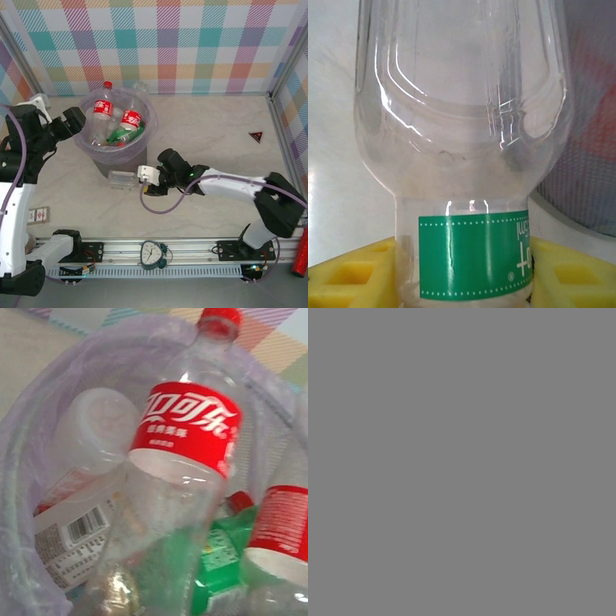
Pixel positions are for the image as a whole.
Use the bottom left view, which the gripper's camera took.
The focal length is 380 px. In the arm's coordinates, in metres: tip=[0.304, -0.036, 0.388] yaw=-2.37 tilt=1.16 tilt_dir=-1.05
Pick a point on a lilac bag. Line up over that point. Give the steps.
Lilac bag: at (5, 465)
Going straight down, the gripper lands at: (34, 604)
Gap right in the picture ≈ -0.024 m
Gap up in the picture ≈ 0.057 m
Picture right, in the arm's axes = (cos(yaw), sin(yaw)) = (cos(-2.37), sin(-2.37)) = (-0.717, -0.697)
Picture up, in the arm's axes = (-sin(yaw), cos(yaw)) = (0.697, -0.717)
Move = gap right × picture right + gap up × picture up = -0.024 × (-0.717, -0.697) + 0.057 × (0.697, -0.717) = (0.057, -0.024) m
New position = tip + move = (0.304, -0.036) + (0.057, -0.024) = (0.361, -0.060) m
Length of the move = √(0.057² + (-0.024)²) = 0.062 m
Already lined up (within 0.02 m)? 0.062 ≥ 0.02, so no
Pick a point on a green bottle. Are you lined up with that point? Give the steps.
Green bottle: at (215, 560)
Going straight down, the gripper lands at: (34, 604)
Gap right in the picture ≈ 0.133 m
Gap up in the picture ≈ 0.042 m
Picture right, in the arm's axes = (cos(yaw), sin(yaw)) = (cos(-2.37), sin(-2.37)) = (-0.717, -0.697)
Picture up, in the arm's axes = (-sin(yaw), cos(yaw)) = (0.697, -0.717)
Move = gap right × picture right + gap up × picture up = 0.133 × (-0.717, -0.697) + 0.042 × (0.697, -0.717) = (-0.066, -0.123) m
New position = tip + move = (0.304, -0.036) + (-0.066, -0.123) = (0.238, -0.159) m
Length of the move = √((-0.066)² + (-0.123)²) = 0.140 m
Lined up (within 0.02 m)? 0.140 ≥ 0.02, so no
